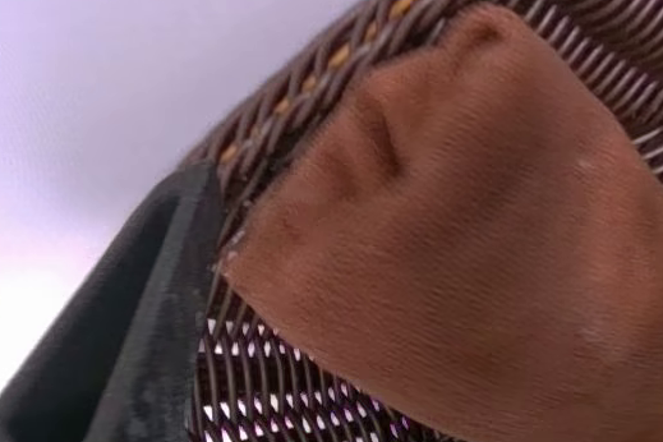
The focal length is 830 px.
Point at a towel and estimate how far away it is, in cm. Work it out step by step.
Position in the image: (488, 294)
Endpoints: (394, 408), (642, 160)
Size in the image = √((642 − 394)² + (408 − 160)²) = 351 px
Physical size ≈ 7.1 cm
Distance from the camera = focal length × physical size ÷ size in the image = 830 × 7.1 ÷ 351 = 16.8 cm
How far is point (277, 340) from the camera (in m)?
0.27
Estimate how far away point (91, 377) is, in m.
0.09
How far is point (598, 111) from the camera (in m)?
0.16
